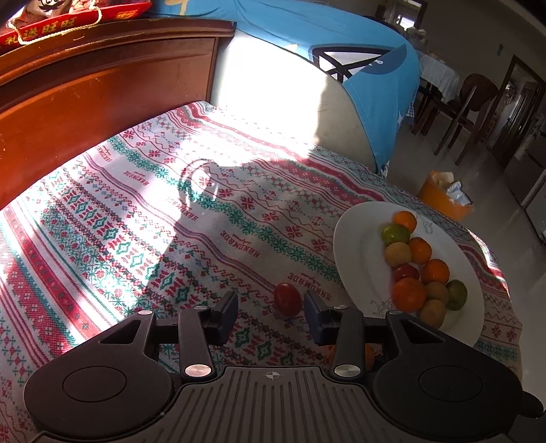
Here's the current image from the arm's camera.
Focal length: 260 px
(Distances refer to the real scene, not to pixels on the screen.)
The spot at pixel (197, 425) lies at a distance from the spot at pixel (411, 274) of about 8.9 inches.
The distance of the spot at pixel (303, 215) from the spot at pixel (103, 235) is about 7.8 inches.
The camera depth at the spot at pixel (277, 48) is 12.3 inches.
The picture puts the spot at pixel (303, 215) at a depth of 10.6 inches.
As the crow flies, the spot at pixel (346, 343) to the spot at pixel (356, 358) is 0.3 inches.
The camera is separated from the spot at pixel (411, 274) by 8.5 inches.
